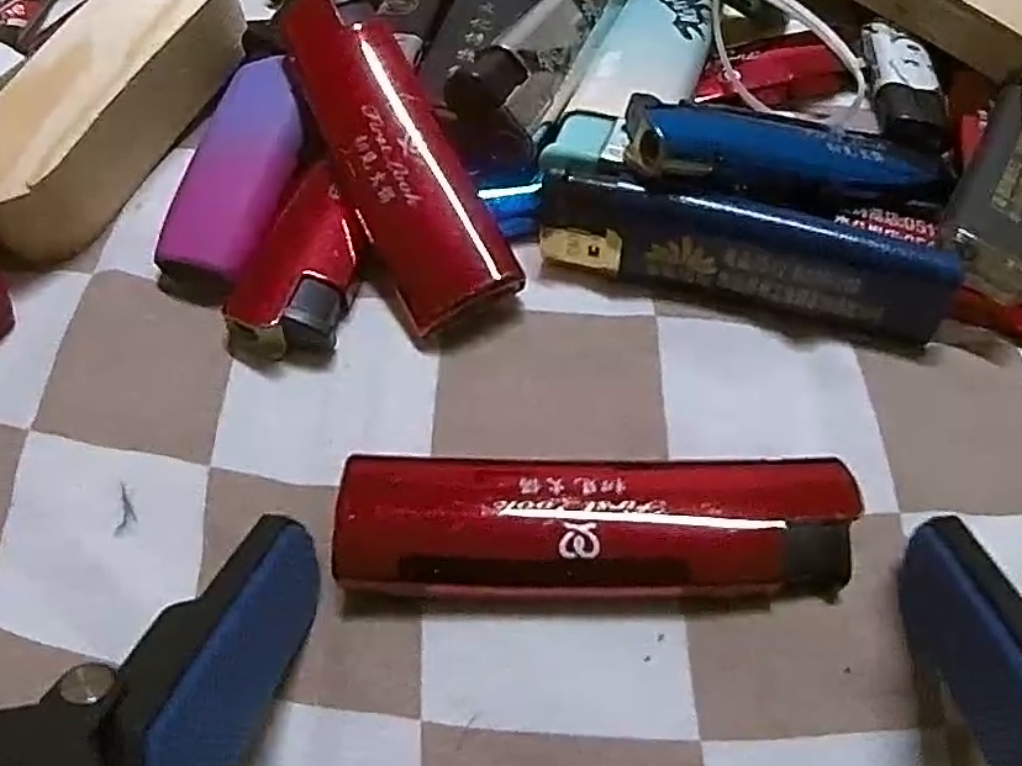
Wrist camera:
> How wide does the hand have to open to take the red lighter? Use mm. Spell it out.
Twenty millimetres.
> Estimate depth: the oval wooden case. Use mm. Spell it out.
One hundred twenty-eight millimetres.
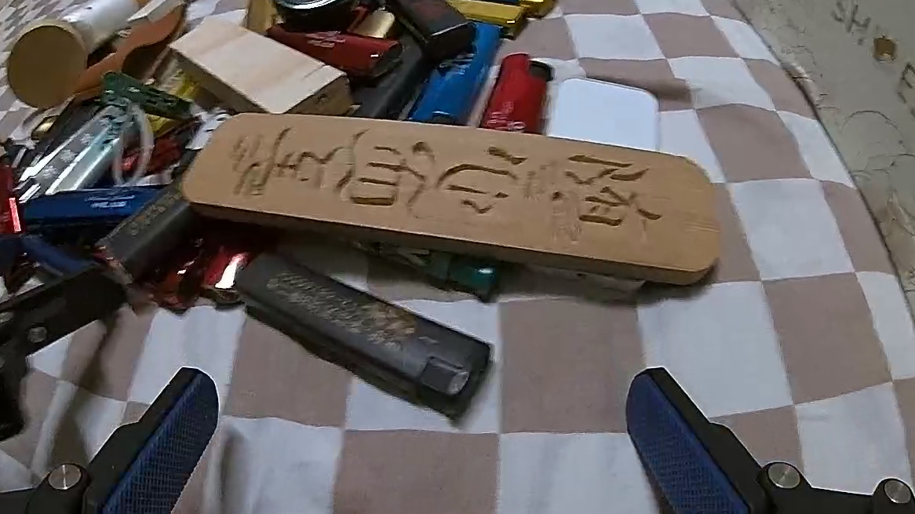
> How wide does the hand have to open to take the black lighter? Use mm. Spell it out.
Twenty-one millimetres.
> Estimate depth: the carved wooden plaque. Use mm. Spell it out.
One hundred thirty-four millimetres.
